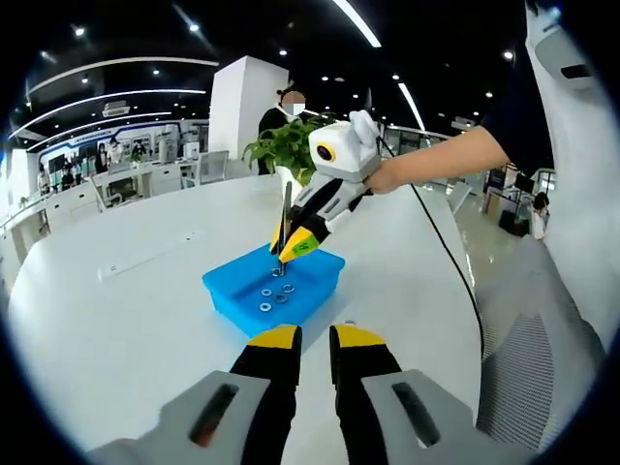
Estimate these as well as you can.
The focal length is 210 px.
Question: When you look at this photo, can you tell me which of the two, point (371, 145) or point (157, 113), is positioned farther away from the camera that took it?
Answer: point (157, 113)

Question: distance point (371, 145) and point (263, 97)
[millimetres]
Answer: 3551

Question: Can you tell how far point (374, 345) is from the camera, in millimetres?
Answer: 82

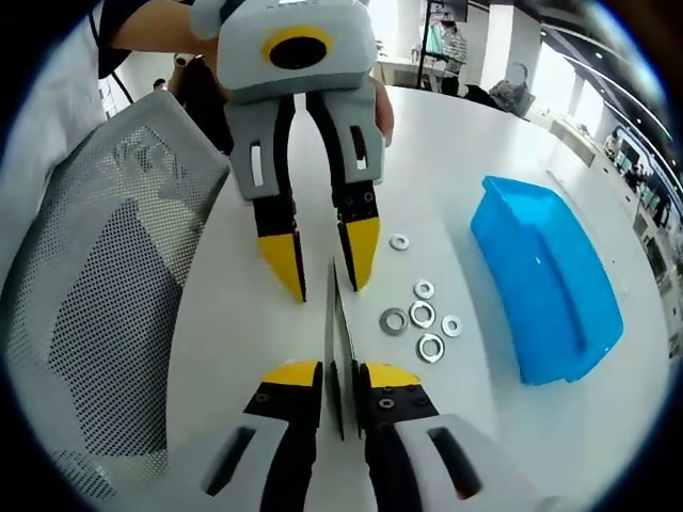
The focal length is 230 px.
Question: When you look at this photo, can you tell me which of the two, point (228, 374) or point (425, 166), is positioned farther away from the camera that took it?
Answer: point (425, 166)

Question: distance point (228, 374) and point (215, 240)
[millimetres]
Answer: 118

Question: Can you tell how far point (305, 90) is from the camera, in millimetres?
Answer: 94

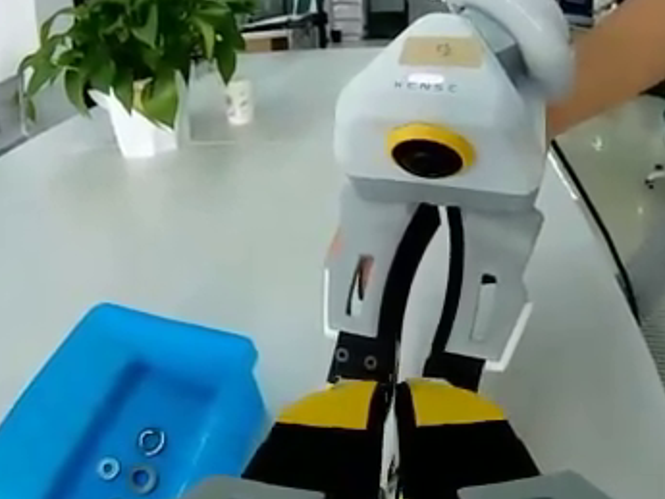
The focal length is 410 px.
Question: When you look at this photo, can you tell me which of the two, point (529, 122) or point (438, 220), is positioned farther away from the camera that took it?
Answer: point (438, 220)

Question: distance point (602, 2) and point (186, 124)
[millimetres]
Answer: 6171

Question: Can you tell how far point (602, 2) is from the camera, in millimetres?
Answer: 4027

